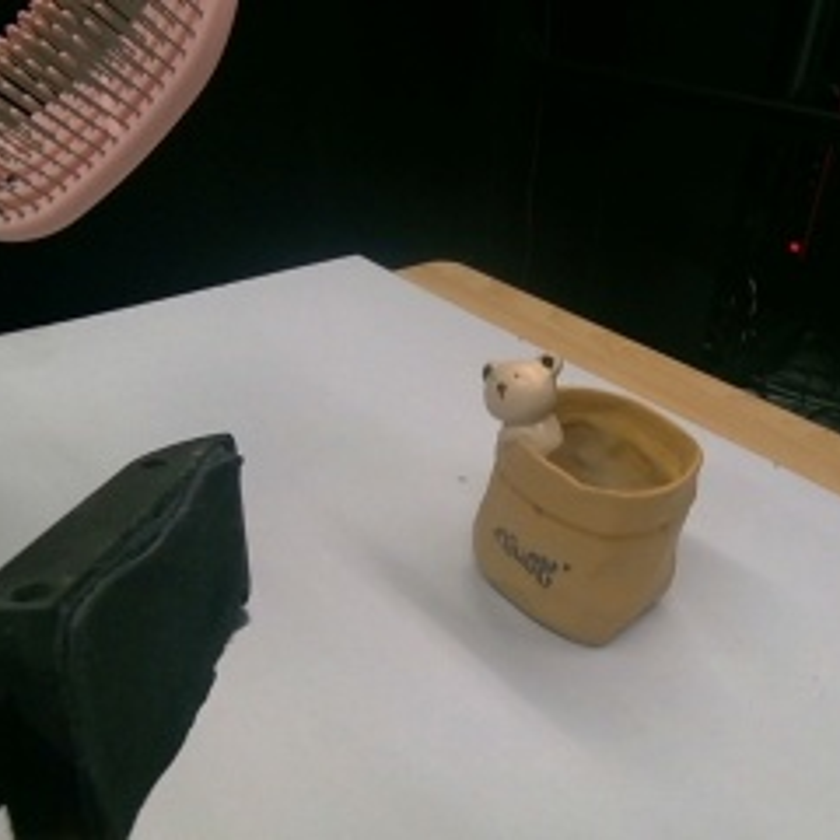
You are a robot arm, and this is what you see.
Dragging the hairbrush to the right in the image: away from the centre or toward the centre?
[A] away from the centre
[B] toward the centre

[B] toward the centre

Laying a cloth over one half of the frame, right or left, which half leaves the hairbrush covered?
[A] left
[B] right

[A] left

